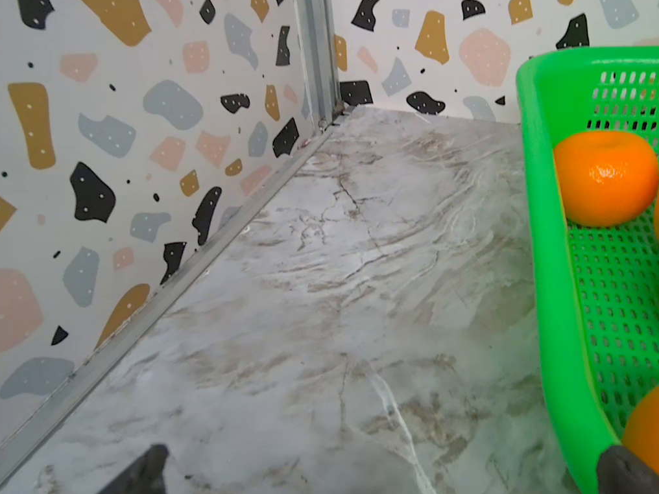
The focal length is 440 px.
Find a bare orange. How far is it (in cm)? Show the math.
Pixel: (604, 163)
Opposite edges: (601, 131), (615, 224)
Size in the image = √((615 − 601)² + (224 − 131)²) = 94 px
Real size ≈ 6.2 cm
Distance = focal length × real size / size in the image = 440 × 6.2 / 94 = 29.0 cm
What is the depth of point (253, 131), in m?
0.472
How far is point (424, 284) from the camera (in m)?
0.299
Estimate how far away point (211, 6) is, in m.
0.392
